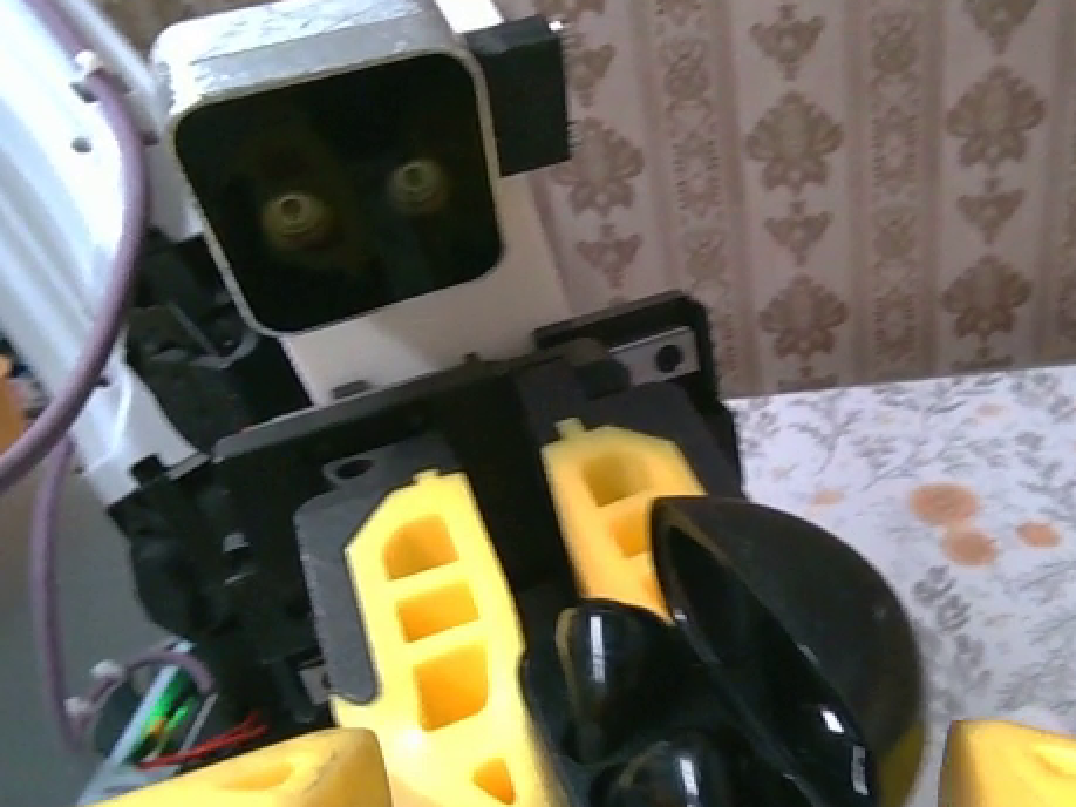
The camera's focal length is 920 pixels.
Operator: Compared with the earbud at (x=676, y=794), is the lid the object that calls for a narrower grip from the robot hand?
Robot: no
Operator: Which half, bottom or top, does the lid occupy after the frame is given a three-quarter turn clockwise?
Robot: top
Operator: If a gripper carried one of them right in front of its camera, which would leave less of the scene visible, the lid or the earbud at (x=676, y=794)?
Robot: the lid
